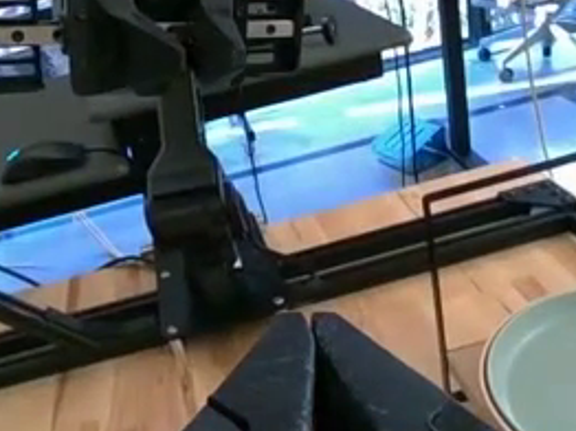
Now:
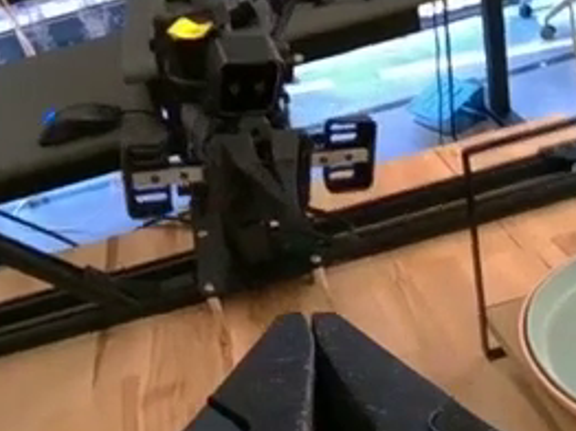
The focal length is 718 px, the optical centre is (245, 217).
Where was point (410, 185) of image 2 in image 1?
[372, 228]
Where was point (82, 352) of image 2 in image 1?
[41, 396]
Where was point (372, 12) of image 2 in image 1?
[336, 55]
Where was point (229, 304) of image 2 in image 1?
[192, 347]
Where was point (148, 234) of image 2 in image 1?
[110, 274]
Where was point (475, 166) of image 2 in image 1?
[436, 209]
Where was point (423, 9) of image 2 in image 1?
[385, 53]
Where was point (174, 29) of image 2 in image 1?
hidden
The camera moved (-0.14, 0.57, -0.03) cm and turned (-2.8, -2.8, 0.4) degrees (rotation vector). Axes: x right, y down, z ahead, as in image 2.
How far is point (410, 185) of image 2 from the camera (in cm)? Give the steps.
Match in image 1: (372, 228)
Lens distortion: small
With the camera's turn undone = (372, 228) rotated by (2.8, 2.8, -0.4) degrees = (409, 192)
Shift in y = 192 - 185 = 7 px, too small to triangulate
Depth: about 79.0 cm
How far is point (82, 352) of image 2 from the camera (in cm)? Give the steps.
Match in image 1: (41, 396)
Lens distortion: small
With the camera's turn undone = (41, 396) rotated by (2.8, 2.8, -0.4) degrees = (82, 358)
Shift in y = 358 - 352 = 6 px, too small to triangulate
Depth: about 67.7 cm
